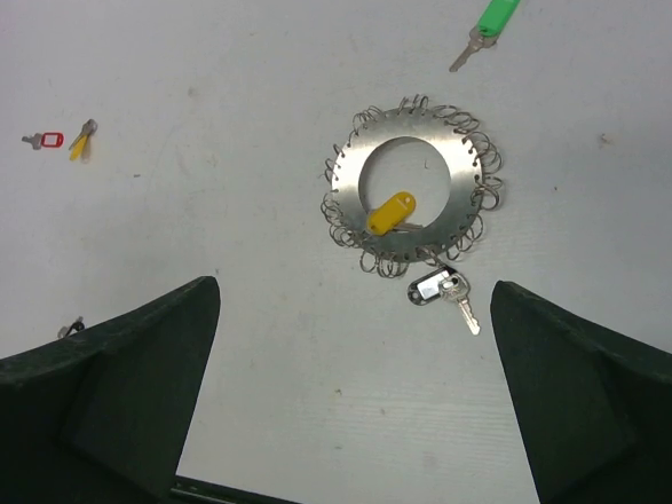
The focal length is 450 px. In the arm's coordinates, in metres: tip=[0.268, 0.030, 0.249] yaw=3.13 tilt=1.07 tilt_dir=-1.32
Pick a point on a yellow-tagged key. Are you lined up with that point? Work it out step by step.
Yellow-tagged key: at (393, 213)
Going straight down, the gripper lands at: (486, 291)
Error right in the picture ≈ -0.079 m
Error up in the picture ≈ 0.069 m
Picture right, in the arm's axes = (cos(yaw), sin(yaw)) = (cos(3.13), sin(3.13)) = (-1.000, 0.012)
Picture up, in the arm's axes = (-sin(yaw), cos(yaw)) = (-0.012, -1.000)
Move = error right · picture right + error up · picture up = -0.079 · (-1.000, 0.012) + 0.069 · (-0.012, -1.000) = (0.078, -0.070) m
Target = tip + move = (0.268, 0.030) + (0.078, -0.070) = (0.346, -0.040) m
Length of the move = √(0.078² + (-0.070)²) = 0.105 m
Lined up (within 0.02 m)? 0.105 ≥ 0.02, so no
